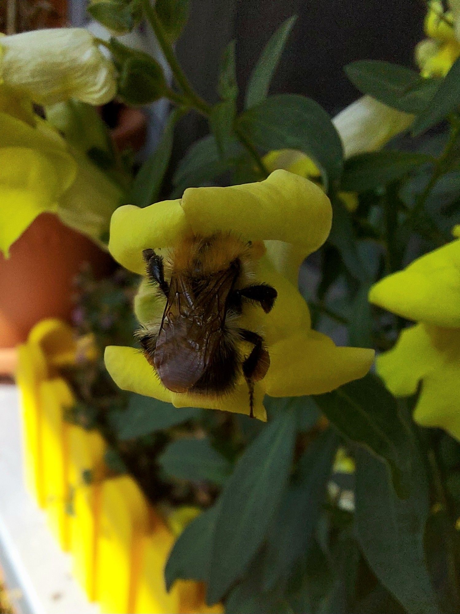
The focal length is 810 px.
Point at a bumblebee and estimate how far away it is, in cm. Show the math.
Pixel: (206, 316)
Edges: (205, 394), (208, 237)
Span in the image = √((208 − 205)² + (394 − 237)²) = 157 px
Real span ≈ 1.5 cm
Depth = focal length × real span ÷ span in the image = 810 × 1.5 ÷ 157 = 7.7 cm
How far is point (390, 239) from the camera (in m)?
0.095
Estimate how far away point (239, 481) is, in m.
0.107
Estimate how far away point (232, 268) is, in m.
0.078
